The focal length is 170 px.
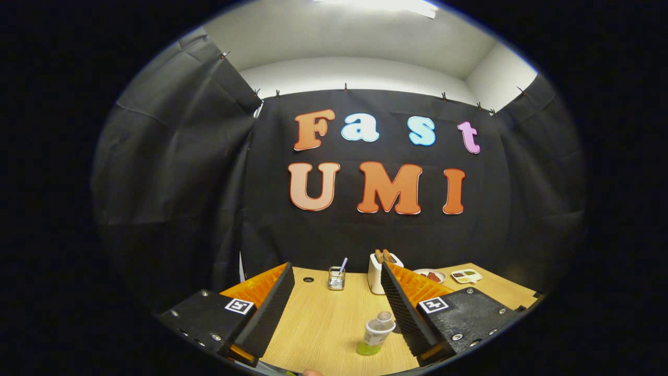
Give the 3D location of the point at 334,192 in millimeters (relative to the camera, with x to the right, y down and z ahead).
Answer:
(-21, -15, 936)

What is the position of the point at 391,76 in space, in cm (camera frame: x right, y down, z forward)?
(50.8, -129.7, 119.3)

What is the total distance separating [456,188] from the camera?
0.90m

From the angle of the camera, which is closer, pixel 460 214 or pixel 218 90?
pixel 218 90

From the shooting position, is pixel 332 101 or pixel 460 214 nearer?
pixel 460 214

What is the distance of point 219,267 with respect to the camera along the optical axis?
69.4 centimetres

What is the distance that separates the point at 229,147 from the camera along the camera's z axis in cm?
79.8

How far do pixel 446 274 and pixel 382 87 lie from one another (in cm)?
164.5

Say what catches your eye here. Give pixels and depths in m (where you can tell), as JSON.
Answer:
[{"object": "white toaster", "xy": [377, 272], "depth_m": 0.603}, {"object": "wooden table", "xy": [323, 324]}, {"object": "small plate", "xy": [430, 274], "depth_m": 0.694}, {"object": "little glass holder", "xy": [336, 279]}]

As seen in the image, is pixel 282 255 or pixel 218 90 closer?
pixel 218 90

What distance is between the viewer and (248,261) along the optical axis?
888 millimetres

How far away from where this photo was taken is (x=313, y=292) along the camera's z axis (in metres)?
0.60

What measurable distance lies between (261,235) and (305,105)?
1025 mm

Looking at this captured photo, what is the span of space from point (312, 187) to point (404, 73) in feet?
5.21

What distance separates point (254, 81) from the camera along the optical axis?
133.1 cm

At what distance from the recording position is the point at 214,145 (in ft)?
2.19

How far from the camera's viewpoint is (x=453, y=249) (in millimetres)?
849

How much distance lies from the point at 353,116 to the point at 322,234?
853 millimetres
